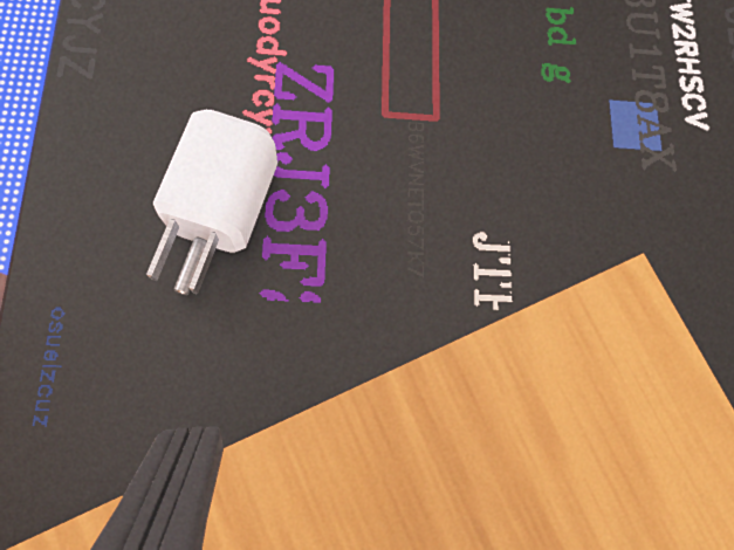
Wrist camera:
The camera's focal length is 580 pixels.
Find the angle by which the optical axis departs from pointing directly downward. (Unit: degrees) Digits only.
15
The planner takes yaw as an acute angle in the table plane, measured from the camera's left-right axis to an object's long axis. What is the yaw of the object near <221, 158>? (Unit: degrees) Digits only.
73
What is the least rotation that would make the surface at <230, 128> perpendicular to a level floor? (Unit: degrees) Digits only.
89
